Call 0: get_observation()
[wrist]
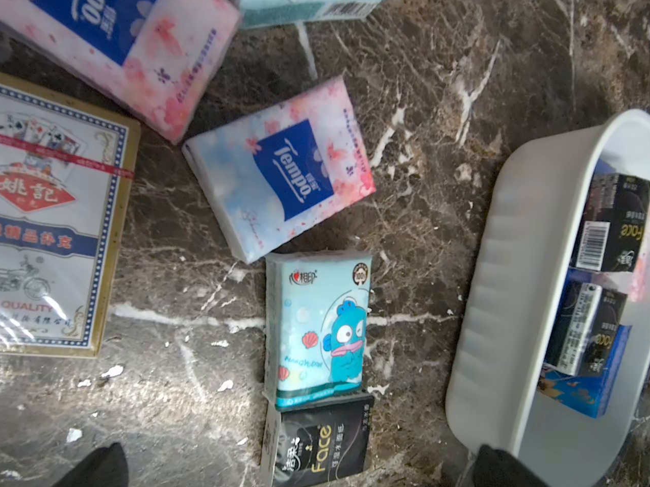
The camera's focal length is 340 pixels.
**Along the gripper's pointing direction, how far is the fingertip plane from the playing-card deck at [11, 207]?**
2.0 in.

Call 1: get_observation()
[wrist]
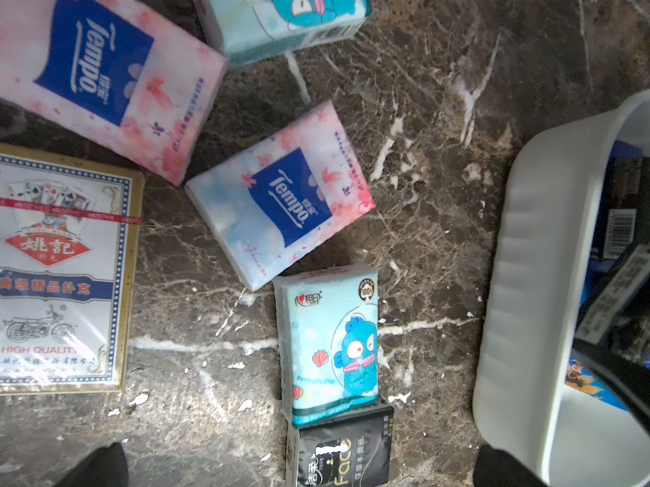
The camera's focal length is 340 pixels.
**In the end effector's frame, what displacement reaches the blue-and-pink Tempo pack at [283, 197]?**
Left 0.4 in / up 1.9 in / forward 3.4 in.

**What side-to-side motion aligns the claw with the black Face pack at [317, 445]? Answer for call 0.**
Right 0.2 in.

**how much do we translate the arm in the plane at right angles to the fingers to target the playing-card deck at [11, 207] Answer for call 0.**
Left 3.9 in / up 2.1 in.

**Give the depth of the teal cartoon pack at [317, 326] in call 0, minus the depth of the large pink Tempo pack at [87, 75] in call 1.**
1.9 in.

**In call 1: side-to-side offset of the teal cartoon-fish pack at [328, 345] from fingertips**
Right 0.4 in.

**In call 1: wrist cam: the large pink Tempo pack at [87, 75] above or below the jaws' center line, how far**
Up 3.6 in.

